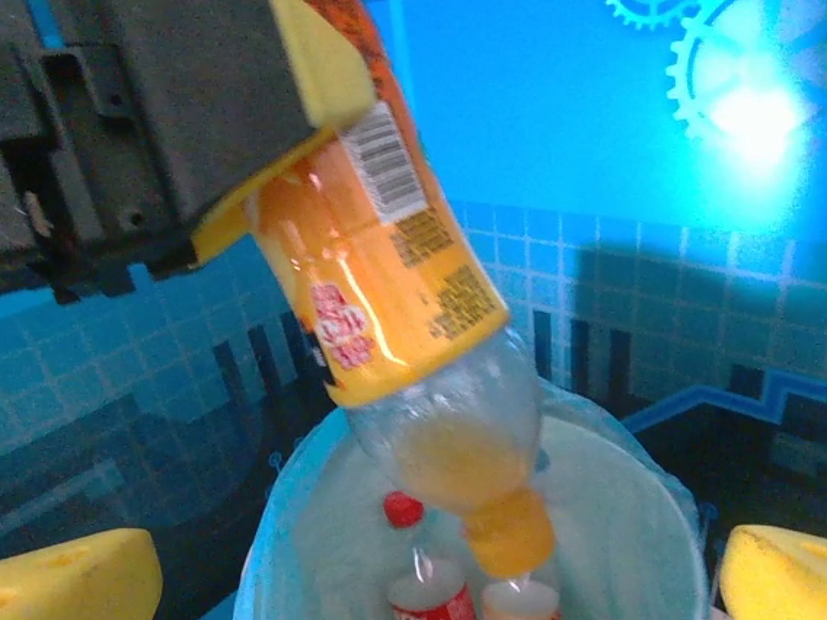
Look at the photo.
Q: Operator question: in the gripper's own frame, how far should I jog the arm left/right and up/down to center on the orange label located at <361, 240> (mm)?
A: left: 21; up: 26
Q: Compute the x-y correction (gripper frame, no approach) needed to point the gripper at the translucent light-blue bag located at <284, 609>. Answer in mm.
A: left: 78; down: 183
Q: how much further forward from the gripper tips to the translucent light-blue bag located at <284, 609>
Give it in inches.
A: 5.4
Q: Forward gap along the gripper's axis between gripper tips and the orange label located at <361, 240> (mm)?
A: 92
